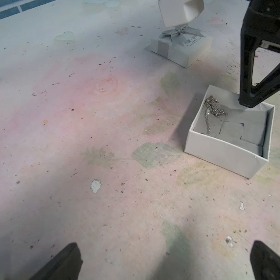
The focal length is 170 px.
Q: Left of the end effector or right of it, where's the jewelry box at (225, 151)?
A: right
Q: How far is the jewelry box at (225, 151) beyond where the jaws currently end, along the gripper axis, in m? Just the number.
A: 0.077
